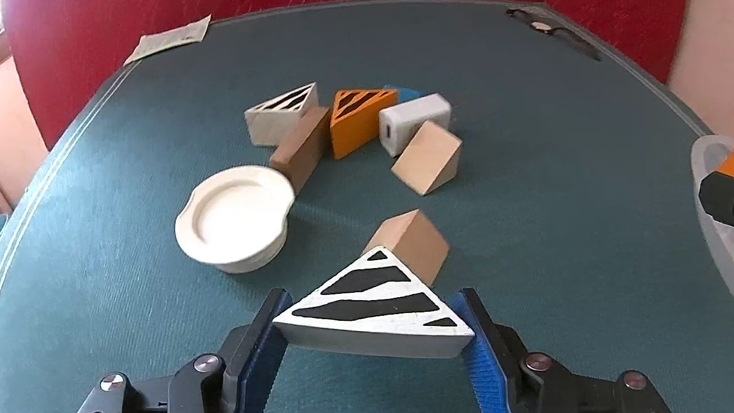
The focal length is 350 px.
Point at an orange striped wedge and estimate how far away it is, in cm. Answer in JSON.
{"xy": [354, 120], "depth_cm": 21.8}
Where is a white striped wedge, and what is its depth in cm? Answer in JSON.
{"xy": [281, 109], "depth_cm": 21.8}
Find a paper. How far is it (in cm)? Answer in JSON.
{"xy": [168, 45], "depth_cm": 42.7}
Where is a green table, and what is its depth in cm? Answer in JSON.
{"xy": [93, 275], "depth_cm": 16.5}
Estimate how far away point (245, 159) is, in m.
0.23
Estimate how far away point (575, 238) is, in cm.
17.8
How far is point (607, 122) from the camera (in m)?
0.26
